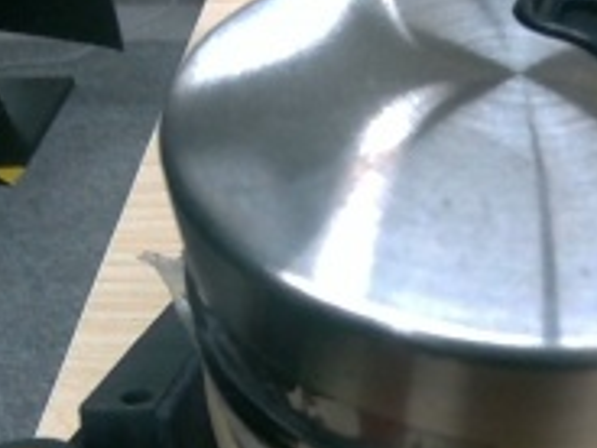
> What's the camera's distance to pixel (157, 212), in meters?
It's 0.242 m away.
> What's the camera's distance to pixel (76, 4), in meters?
It's 1.334 m away.
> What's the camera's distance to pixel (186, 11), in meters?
It's 1.782 m away.
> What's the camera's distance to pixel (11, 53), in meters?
It's 1.678 m away.
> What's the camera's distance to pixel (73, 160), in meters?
It's 1.350 m away.
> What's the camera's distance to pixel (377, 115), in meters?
It's 0.061 m away.
